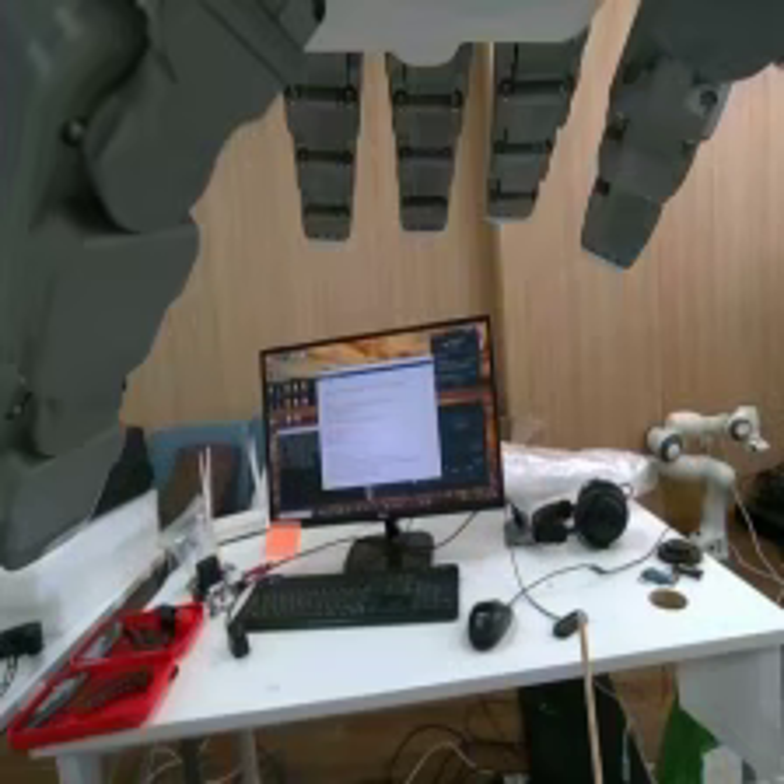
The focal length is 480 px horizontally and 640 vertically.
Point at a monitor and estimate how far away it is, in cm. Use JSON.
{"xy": [397, 425], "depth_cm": 105.7}
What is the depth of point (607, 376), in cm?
245.0
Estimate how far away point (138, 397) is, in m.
2.619
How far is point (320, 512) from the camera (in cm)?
107.0
